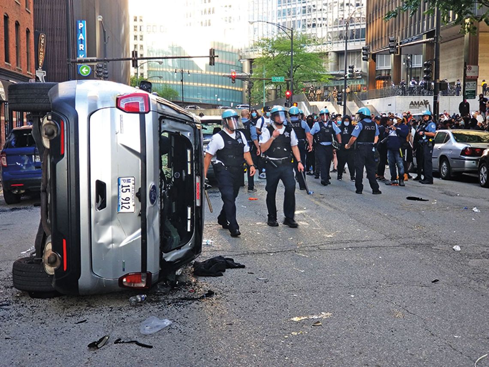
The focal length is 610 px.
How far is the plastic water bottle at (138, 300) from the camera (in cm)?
563.3
